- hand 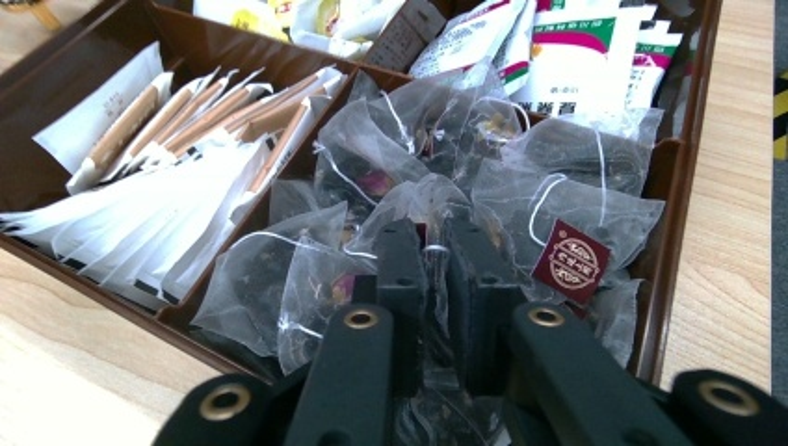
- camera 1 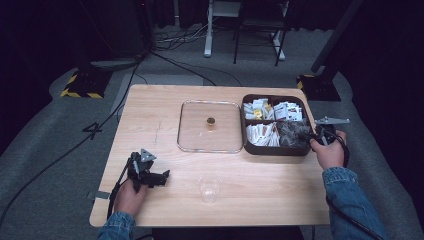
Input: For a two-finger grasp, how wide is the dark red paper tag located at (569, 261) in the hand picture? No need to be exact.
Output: 19 millimeters.
